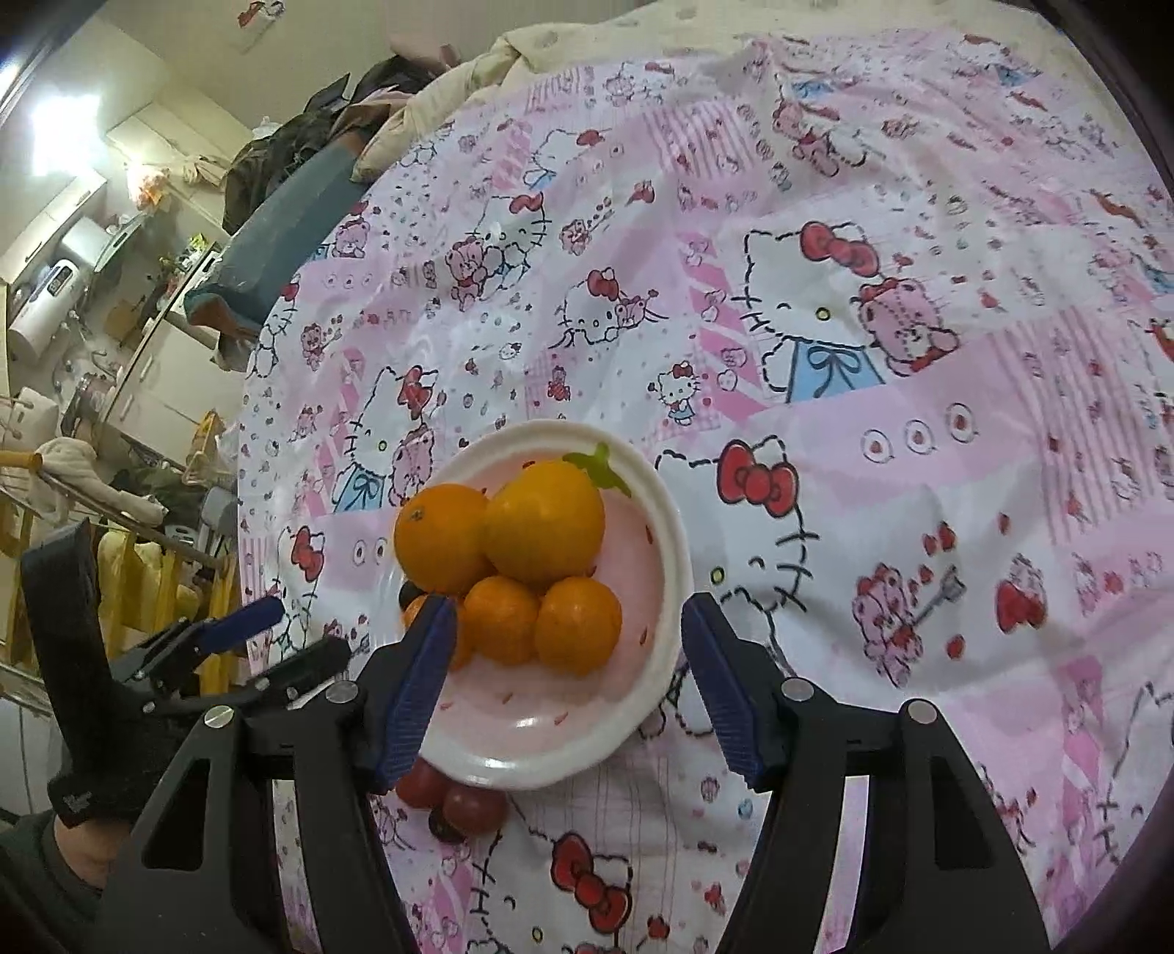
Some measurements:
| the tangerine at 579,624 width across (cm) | 3.6 |
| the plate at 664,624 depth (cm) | 17.9 |
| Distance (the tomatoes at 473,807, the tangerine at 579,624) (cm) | 11.3 |
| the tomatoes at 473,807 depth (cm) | 18.0 |
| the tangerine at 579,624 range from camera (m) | 0.182 |
